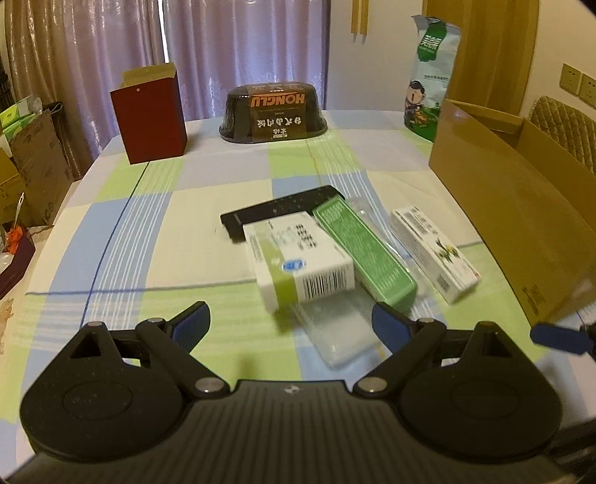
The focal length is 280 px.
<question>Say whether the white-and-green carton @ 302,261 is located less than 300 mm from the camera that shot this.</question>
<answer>yep</answer>
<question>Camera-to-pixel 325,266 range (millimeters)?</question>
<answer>about 198 mm</answer>
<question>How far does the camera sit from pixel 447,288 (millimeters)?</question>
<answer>about 243 mm</answer>
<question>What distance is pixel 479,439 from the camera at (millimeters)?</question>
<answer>about 35 mm</answer>
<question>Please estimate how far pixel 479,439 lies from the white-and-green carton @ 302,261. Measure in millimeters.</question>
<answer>about 175 mm</answer>
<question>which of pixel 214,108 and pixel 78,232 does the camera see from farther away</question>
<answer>pixel 214,108</answer>
